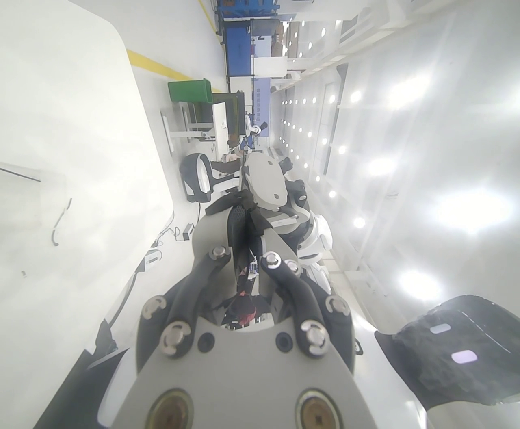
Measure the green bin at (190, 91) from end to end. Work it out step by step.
True span ≈ 50.0 cm
Edge pixels: (170, 94), (211, 90)
Span in pixels = √((211 - 170)² + (94 - 90)²) = 41 px
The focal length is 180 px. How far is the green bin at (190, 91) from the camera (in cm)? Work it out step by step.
Distance from the camera = focal length × true span / span in pixels = 180 × 50.0 / 41 = 219.5 cm
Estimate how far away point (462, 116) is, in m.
3.02
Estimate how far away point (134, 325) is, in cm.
148.2
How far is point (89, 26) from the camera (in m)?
0.41
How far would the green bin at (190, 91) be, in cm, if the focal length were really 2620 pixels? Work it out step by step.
Distance from the camera = focal length × true span / span in pixels = 2620 × 50.0 / 41 = 3195.1 cm
